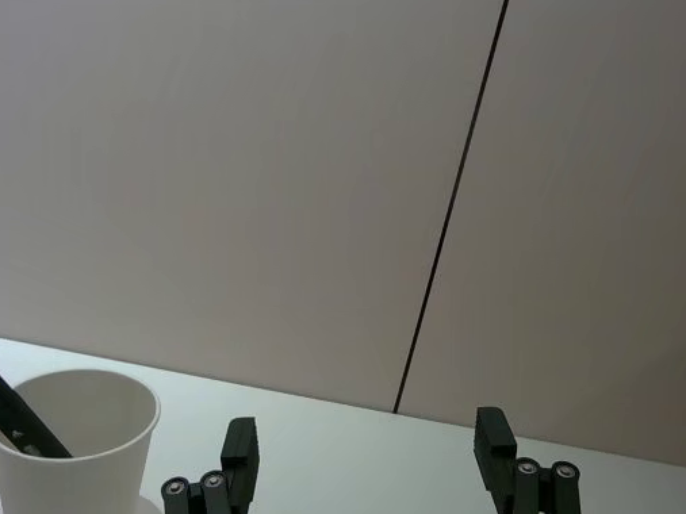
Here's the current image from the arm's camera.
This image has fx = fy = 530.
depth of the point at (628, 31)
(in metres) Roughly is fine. 0.43 metres
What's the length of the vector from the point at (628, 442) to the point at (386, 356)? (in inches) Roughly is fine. 11 inches
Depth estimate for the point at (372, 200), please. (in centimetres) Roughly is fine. 49 centimetres
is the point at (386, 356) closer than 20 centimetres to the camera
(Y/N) N
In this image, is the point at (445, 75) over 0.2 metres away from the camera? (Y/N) Y
